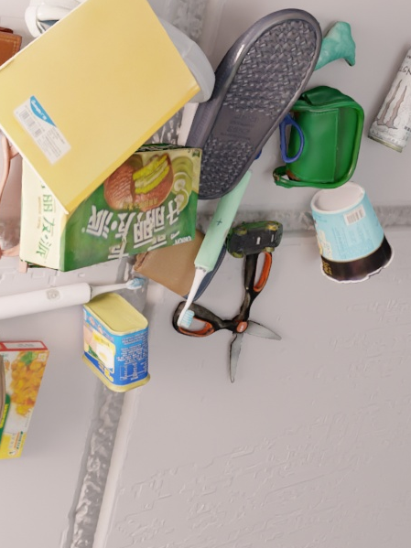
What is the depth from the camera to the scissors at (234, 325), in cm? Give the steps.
Edge pixels: (182, 335), (272, 253)
Physical size parallel to the image plane ≈ 17.5 cm
Size in the image = √((272 − 182)² + (335 − 253)²) = 122 px
Focal length ≈ 840 px
Depth = focal length × physical size / size in the image = 840 × 17.5 / 122 = 120.5 cm
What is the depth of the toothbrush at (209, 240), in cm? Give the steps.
Edge pixels: (246, 172), (182, 329)
Physical size parallel to the image plane ≈ 21.8 cm
Size in the image = √((246 − 182)² + (329 − 172)²) = 170 px
Depth = focal length × physical size / size in the image = 840 × 21.8 / 170 = 107.7 cm
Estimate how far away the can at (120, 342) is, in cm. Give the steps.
Edge pixels: (114, 292), (116, 392)
Physical size parallel to the image plane ≈ 12.3 cm
Size in the image = √((116 − 114)² + (392 − 292)²) = 100 px
Depth = focal length × physical size / size in the image = 840 × 12.3 / 100 = 103.3 cm
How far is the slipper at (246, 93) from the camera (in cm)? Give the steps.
Edge pixels: (316, 18), (198, 195)
Physical size parallel to the image plane ≈ 25.6 cm
Size in the image = √((316 − 198)² + (195 − 18)²) = 213 px
Depth = focal length × physical size / size in the image = 840 × 25.6 / 213 = 101.0 cm
